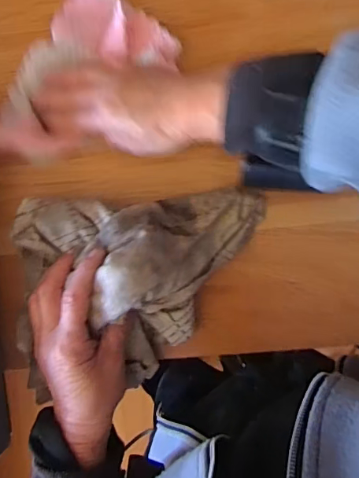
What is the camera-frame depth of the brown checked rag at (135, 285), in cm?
34.7
